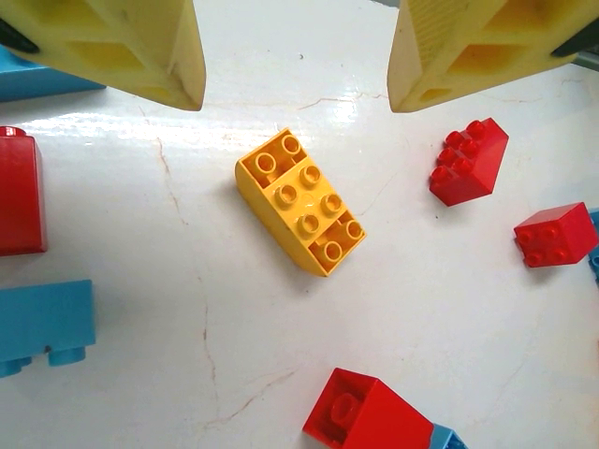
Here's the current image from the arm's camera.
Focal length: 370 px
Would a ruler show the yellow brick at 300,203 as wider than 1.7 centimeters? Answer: Yep.
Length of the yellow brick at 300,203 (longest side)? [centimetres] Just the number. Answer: 6.2
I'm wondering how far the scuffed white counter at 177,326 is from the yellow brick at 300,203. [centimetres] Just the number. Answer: 7.3
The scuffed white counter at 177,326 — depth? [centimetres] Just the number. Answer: 14.7
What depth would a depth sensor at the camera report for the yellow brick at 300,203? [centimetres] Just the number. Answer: 16.3
